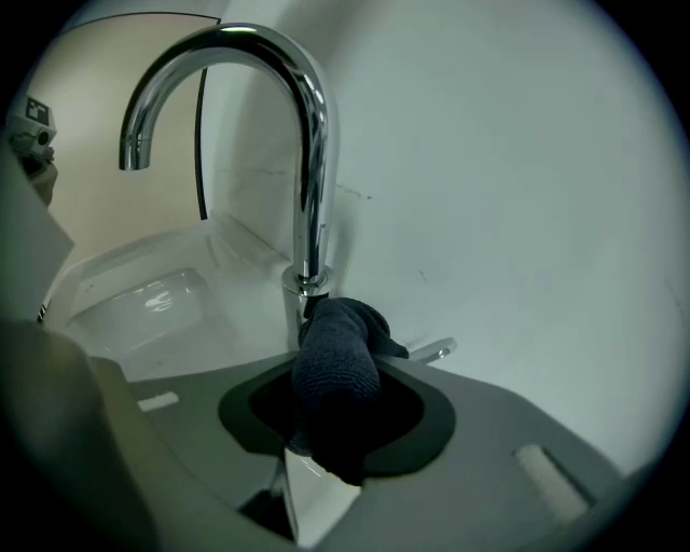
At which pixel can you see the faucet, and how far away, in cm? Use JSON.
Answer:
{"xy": [307, 163], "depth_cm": 7.4}

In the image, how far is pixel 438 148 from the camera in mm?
90

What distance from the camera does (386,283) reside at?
0.514 feet

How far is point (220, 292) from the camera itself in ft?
0.80

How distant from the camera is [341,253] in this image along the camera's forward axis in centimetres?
18.2

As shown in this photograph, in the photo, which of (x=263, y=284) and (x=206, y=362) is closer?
(x=206, y=362)

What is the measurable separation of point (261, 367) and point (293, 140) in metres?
0.24

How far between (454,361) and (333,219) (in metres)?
0.20

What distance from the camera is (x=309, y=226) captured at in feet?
0.32

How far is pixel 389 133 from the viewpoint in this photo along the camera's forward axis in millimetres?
106

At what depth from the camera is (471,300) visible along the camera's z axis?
4.32 inches

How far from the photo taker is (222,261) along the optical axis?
304 mm

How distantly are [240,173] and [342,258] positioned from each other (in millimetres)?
300

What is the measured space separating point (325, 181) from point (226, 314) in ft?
0.78

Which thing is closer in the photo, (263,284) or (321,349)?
(321,349)

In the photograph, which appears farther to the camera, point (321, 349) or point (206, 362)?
point (206, 362)

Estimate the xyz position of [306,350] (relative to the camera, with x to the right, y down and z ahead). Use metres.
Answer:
(-0.016, 0.039, 0.074)

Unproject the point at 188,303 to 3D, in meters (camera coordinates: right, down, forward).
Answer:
(-0.257, 0.054, 0.216)
